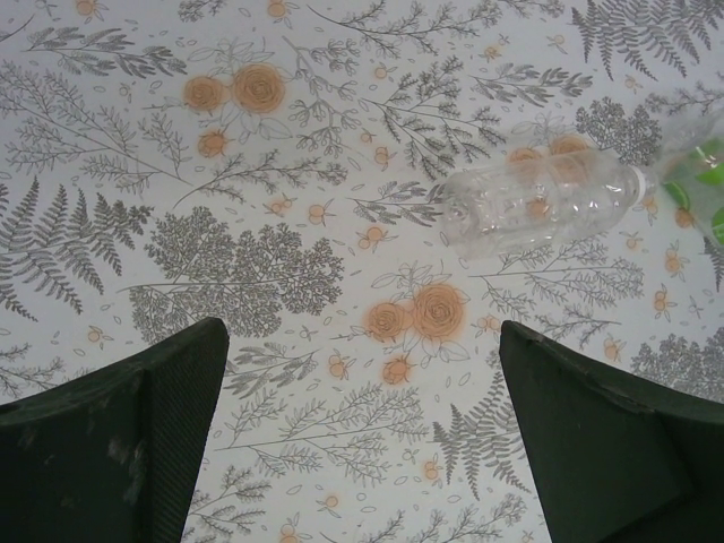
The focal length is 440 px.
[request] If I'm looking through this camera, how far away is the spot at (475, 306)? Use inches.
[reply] 13.9 inches
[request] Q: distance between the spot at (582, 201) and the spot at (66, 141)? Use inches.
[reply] 15.9 inches
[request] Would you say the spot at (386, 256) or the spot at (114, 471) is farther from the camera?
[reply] The spot at (386, 256)
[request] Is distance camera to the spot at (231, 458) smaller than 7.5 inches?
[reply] No
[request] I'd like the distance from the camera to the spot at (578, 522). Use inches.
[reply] 3.6 inches
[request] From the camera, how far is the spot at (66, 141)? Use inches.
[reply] 12.5 inches
